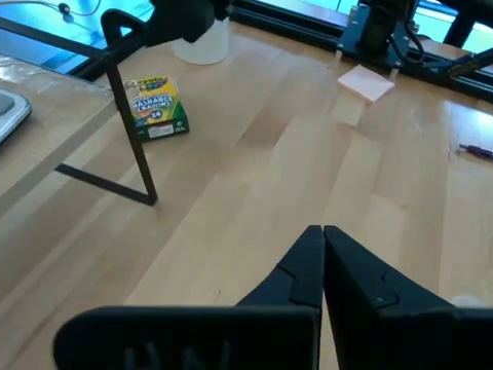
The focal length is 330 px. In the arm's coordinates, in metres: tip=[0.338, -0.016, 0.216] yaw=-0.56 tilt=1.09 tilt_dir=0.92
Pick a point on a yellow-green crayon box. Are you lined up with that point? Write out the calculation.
Yellow-green crayon box: at (151, 91)
Spot straight below the gripper: below the image
Error right in the image ≈ -0.169 m
Error up in the image ≈ 0.337 m
Image right, in the arm's axes = (cos(yaw), sin(yaw)) = (cos(-0.56), sin(-0.56)) = (0.847, -0.531)
Image up, in the arm's axes = (-sin(yaw), cos(yaw)) = (0.531, 0.847)
Move = error right · image right + error up · image up = -0.169 · (0.847, -0.531) + 0.337 · (0.531, 0.847) = (0.036, 0.375) m
Target = tip + move = (0.338, -0.016) + (0.036, 0.375) = (0.374, 0.359) m
Length of the move = √(0.036² + 0.375²) = 0.377 m
Lined up (within 0.02 m)? 0.377 ≥ 0.02, so no
